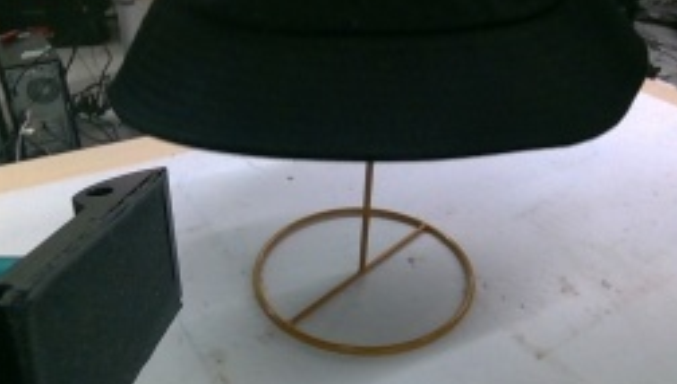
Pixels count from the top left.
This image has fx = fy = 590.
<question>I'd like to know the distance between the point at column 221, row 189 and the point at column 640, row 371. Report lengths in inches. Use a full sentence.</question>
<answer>The straight-line distance between the point at column 221, row 189 and the point at column 640, row 371 is 14.2 in.</answer>
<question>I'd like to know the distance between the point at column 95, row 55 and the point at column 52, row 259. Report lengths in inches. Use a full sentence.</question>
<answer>The straight-line distance between the point at column 95, row 55 and the point at column 52, row 259 is 116.1 in.</answer>
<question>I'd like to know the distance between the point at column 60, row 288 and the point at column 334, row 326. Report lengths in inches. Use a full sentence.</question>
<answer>The straight-line distance between the point at column 60, row 288 and the point at column 334, row 326 is 13.3 in.</answer>
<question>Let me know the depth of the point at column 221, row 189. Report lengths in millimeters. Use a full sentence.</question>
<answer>The estimated depth of the point at column 221, row 189 from the camera is 534 mm.</answer>
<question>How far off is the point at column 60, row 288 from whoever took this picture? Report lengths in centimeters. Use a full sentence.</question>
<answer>The depth of the point at column 60, row 288 is 6.5 cm.</answer>
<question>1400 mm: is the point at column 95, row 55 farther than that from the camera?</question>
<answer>Yes.</answer>
